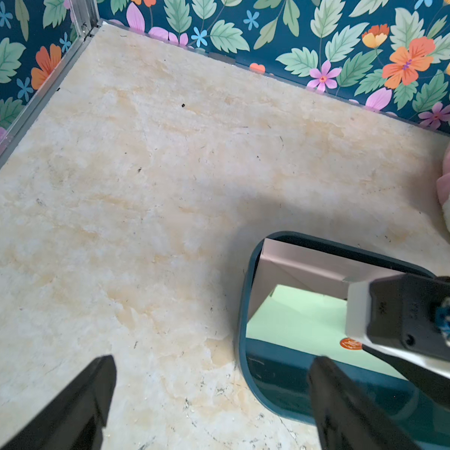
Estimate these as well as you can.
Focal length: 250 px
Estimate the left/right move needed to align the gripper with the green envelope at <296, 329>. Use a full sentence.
With respect to the gripper tips, the lateral displacement of the green envelope at <296, 329> is 0.081 m right.
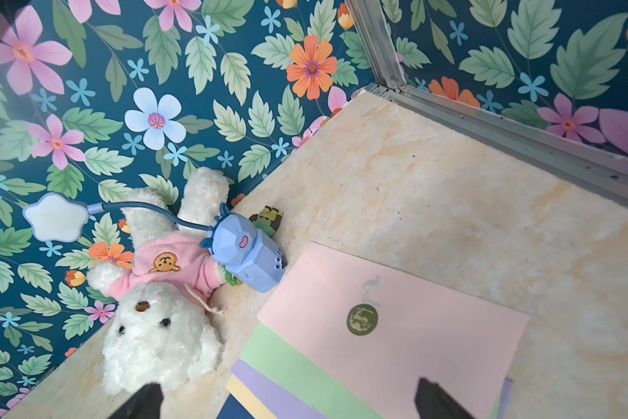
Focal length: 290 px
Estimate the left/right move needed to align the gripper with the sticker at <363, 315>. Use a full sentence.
With respect to the gripper tips, the lateral displacement of the sticker at <363, 315> is 0.077 m right.
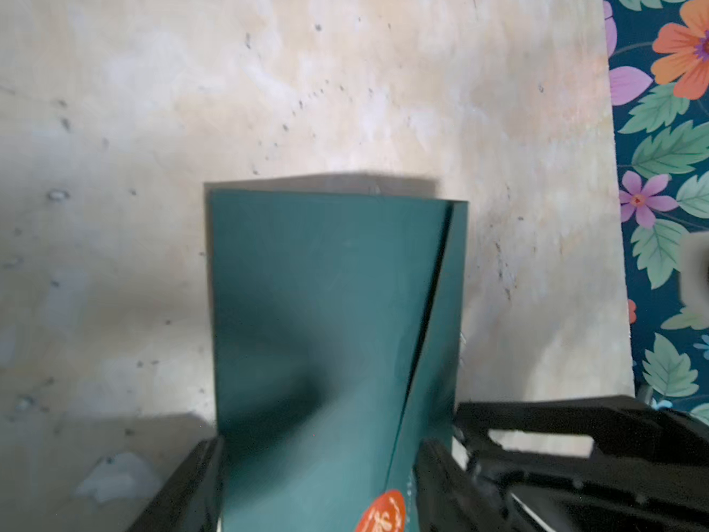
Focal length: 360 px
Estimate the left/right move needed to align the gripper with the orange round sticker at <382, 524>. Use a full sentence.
With respect to the gripper tips, the lateral displacement of the orange round sticker at <382, 524> is 0.019 m right.
